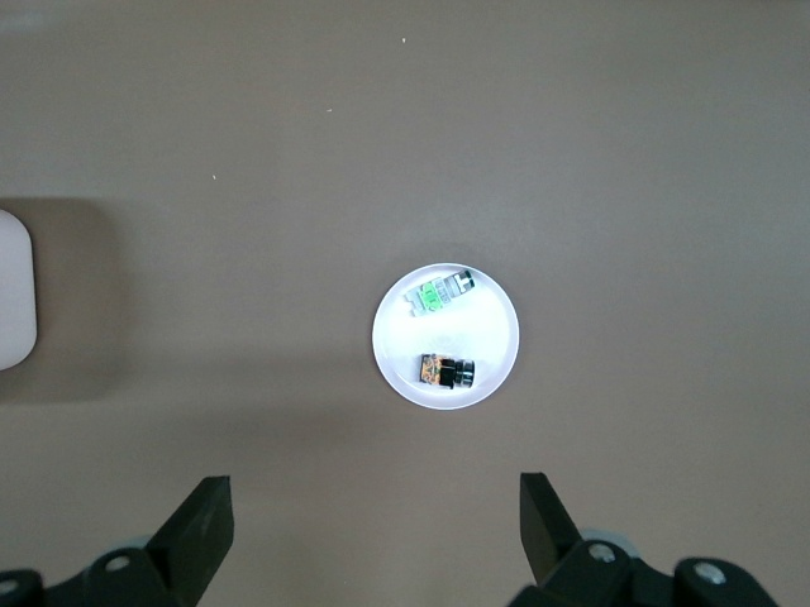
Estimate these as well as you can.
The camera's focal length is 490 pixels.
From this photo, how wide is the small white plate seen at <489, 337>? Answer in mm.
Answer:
about 186 mm
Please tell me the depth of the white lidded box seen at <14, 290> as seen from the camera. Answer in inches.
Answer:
about 22.0 in
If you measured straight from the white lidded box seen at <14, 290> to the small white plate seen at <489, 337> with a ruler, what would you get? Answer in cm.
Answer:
about 56.5 cm
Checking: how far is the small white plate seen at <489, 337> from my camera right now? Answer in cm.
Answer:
about 62.9 cm
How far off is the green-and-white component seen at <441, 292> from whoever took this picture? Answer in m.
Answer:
about 0.598 m
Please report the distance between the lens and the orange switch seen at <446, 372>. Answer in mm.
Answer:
about 607 mm
